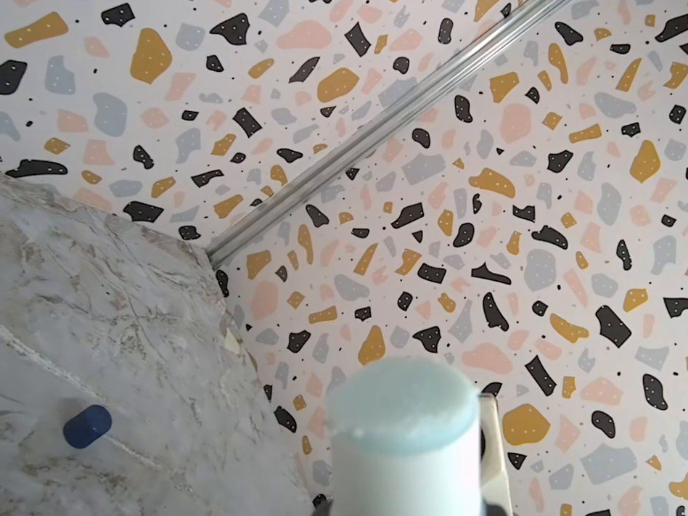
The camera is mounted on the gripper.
Prompt: The spot at (264, 50) and the spot at (543, 172): distance in cm? Round it. Digits only.
Response: 44

Prompt: Tell me how far into the scene the spot at (41, 35) sits, measured from the camera. Report lengths in cm. Round it. Digits only.
Response: 50

Prompt: From where this photo was taken, how far away is the spot at (328, 147) in cm? Round it. Digits only.
Response: 82

Prompt: What's the length of the vector from the spot at (328, 147) to the spot at (473, 245) in cm? Round it. Digits only.
Response: 28

Prompt: Tell me the distance from the viewpoint to the spot at (473, 245). Report lengths in cm. Round it. Digits only.
Response: 75

